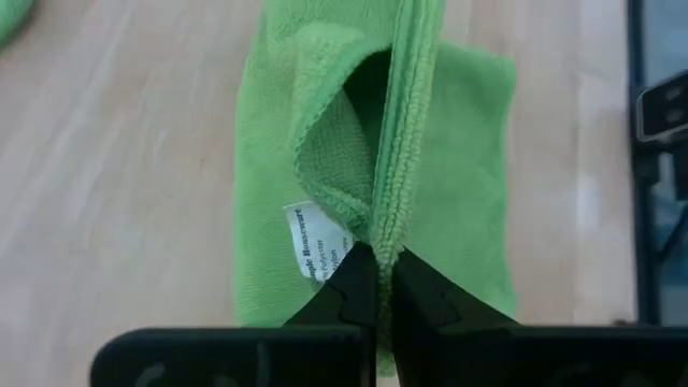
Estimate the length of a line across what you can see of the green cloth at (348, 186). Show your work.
Actual span ≈ 14.8 cm
Edges: (235, 186), (504, 186)
Span in pixels = 504 - 235 = 269 px
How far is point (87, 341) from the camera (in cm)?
15.3
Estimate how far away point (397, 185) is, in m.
0.098
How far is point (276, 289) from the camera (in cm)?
15.0
